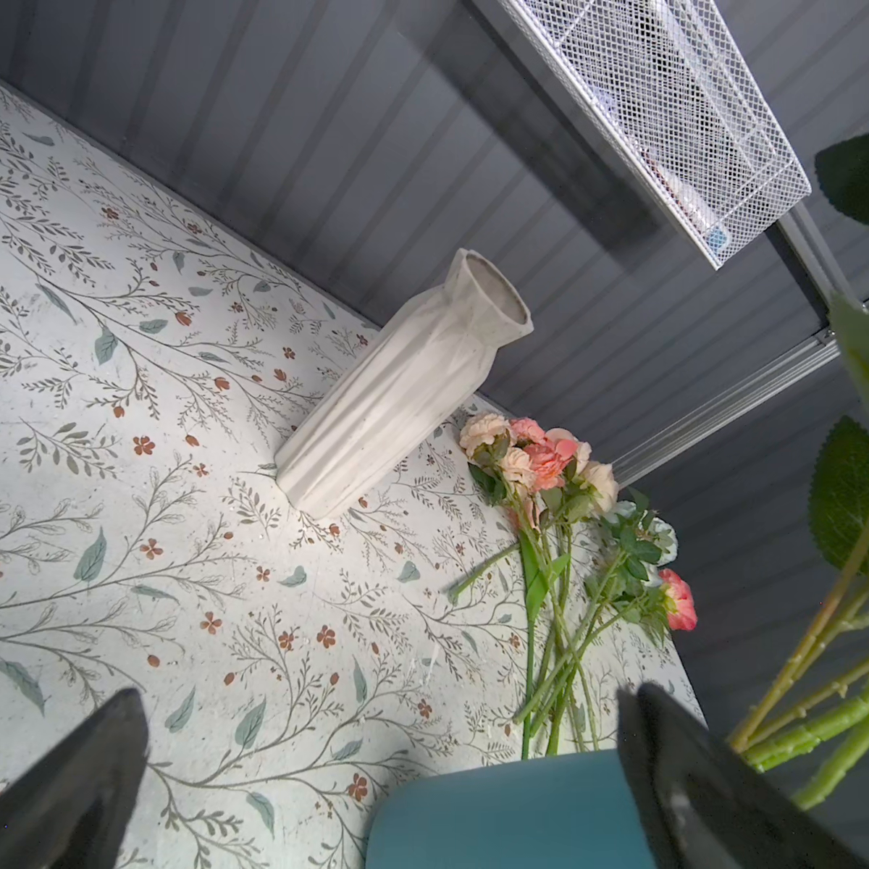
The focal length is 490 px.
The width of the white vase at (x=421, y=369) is 7 cm.
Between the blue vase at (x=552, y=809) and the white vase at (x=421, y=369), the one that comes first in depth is the blue vase.
